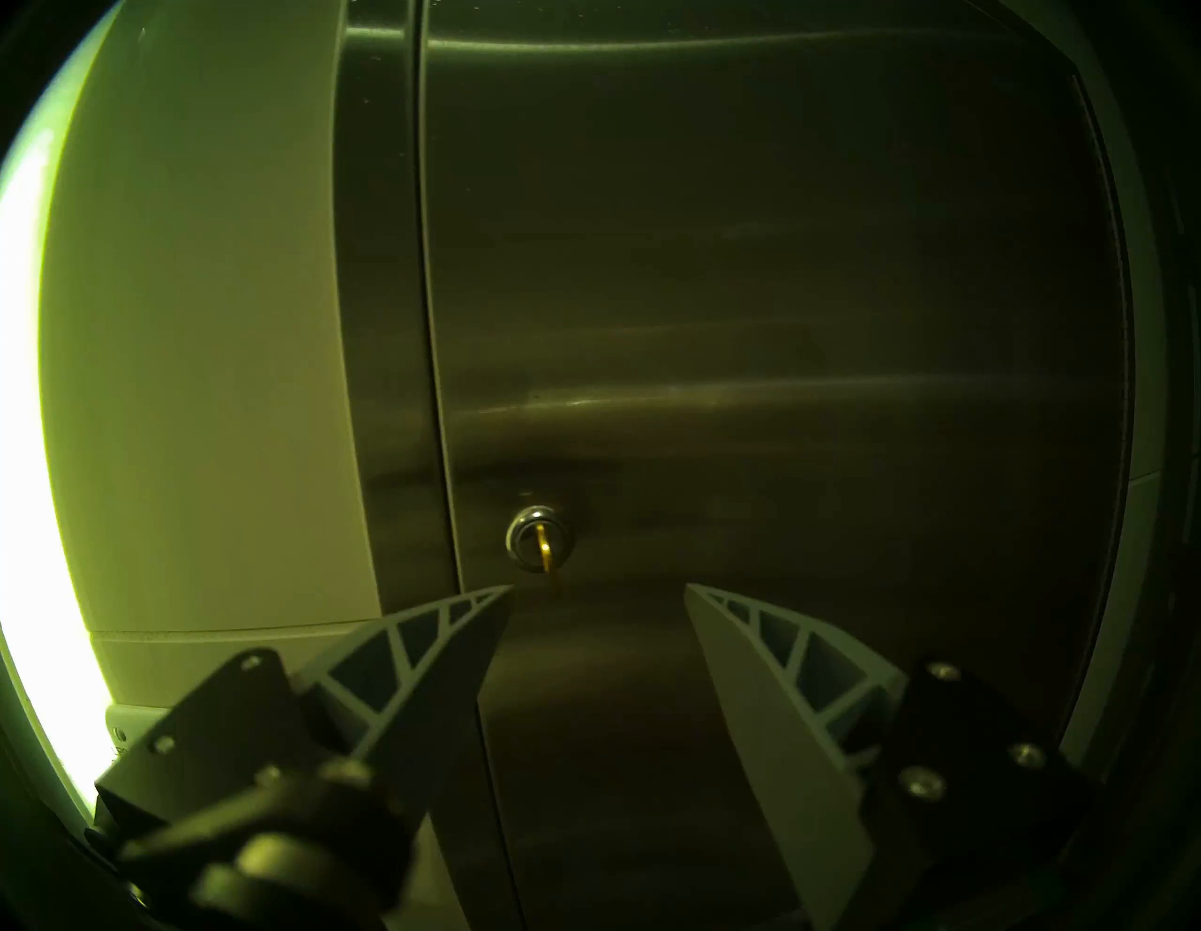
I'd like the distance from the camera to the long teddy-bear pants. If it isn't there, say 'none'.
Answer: none
